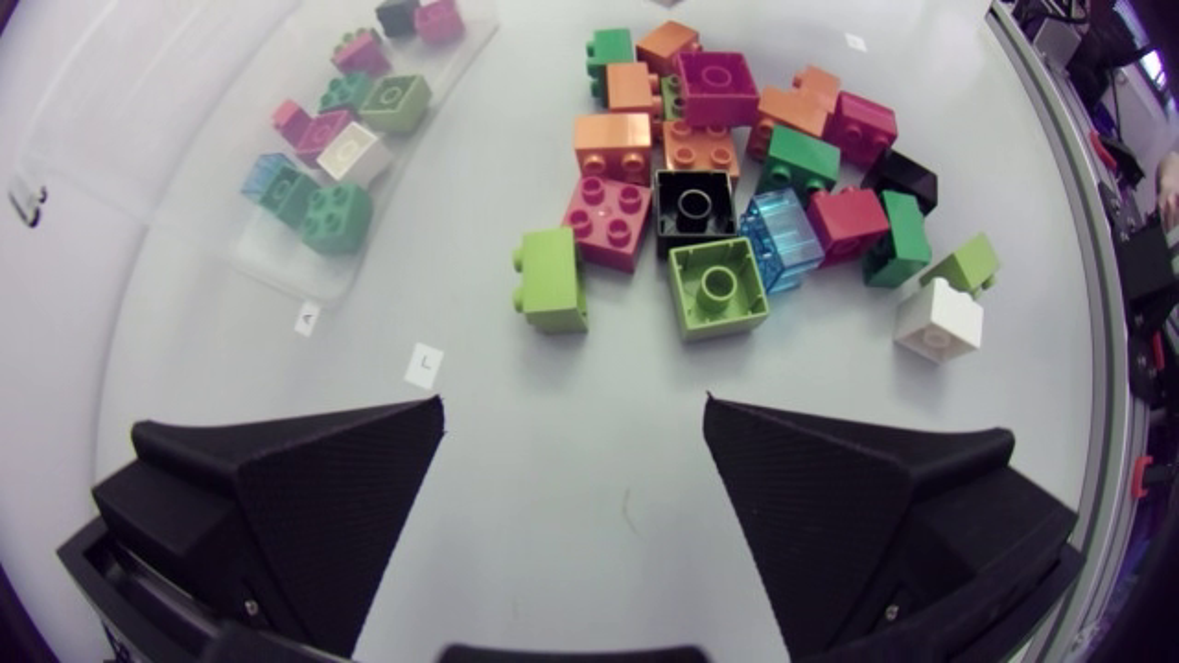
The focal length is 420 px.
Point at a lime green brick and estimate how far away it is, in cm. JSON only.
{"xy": [549, 295], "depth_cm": 14.3}
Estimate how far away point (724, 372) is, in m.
0.155
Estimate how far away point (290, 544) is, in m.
0.043
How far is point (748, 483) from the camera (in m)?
0.078
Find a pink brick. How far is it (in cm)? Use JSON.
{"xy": [608, 210], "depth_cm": 16.3}
